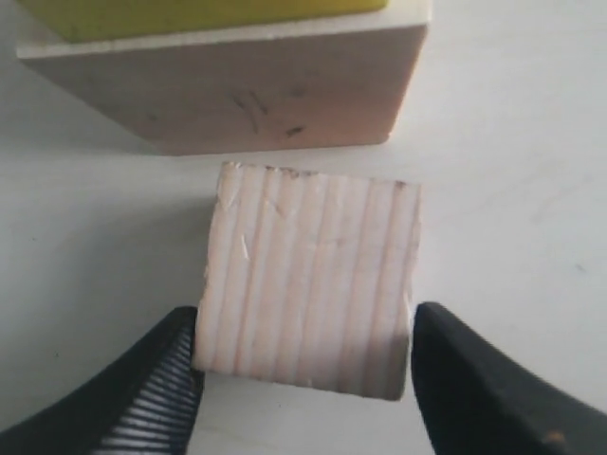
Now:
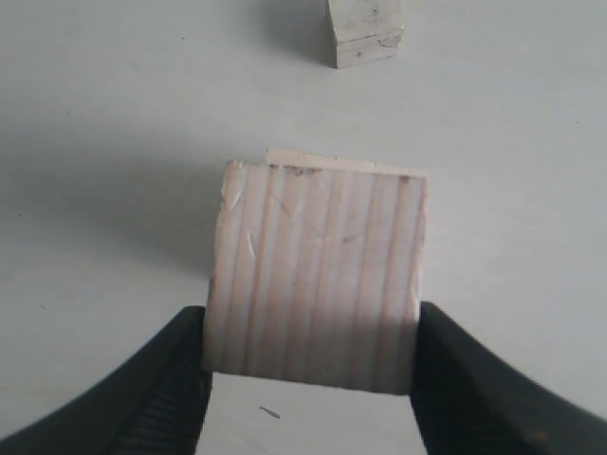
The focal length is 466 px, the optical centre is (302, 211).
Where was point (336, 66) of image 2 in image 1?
out of view
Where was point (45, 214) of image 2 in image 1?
out of view
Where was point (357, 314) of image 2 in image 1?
moved
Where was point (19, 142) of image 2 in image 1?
out of view
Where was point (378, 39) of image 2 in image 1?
out of view
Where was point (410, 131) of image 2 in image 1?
out of view
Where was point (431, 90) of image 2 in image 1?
out of view
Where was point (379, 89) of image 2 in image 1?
out of view
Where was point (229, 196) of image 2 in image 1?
moved
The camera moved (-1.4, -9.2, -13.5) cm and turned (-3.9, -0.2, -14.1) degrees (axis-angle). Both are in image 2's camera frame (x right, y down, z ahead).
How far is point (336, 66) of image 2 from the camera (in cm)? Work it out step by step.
Same point in image 1: out of view, so can't triangulate
Estimated depth ≈ 30.7 cm
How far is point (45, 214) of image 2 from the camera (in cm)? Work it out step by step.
Same point in image 1: out of view, so can't triangulate
Estimated depth ≈ 31.4 cm
